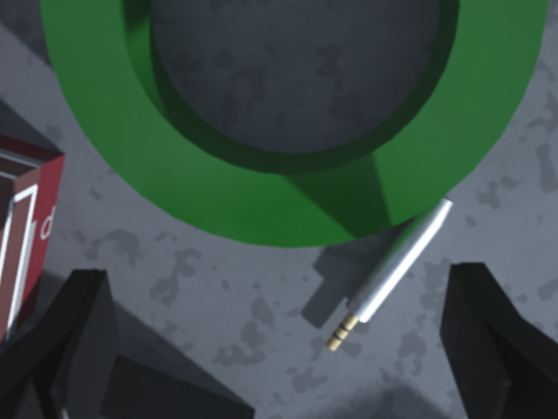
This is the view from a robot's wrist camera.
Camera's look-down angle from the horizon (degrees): 71
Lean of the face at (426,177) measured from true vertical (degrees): 90
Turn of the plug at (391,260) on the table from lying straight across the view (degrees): 57
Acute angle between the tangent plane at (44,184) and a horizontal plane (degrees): 90
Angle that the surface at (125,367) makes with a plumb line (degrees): 0
